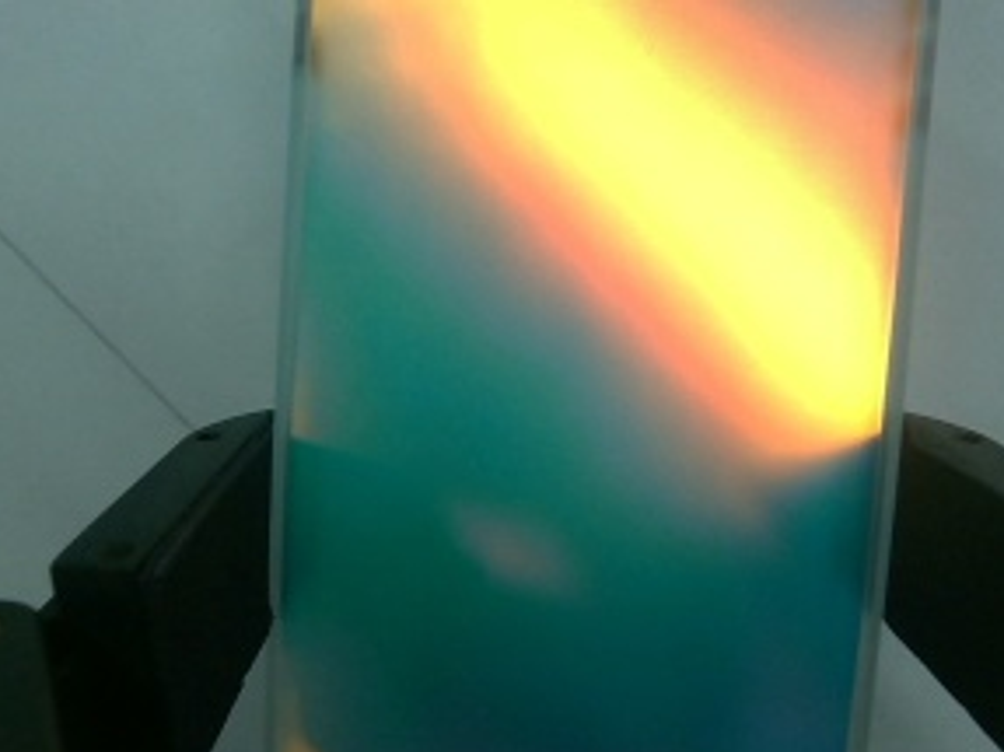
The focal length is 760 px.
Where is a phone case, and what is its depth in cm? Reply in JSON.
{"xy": [585, 435], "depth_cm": 7.7}
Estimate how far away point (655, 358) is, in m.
0.076
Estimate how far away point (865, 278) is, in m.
0.075
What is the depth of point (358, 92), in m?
0.074
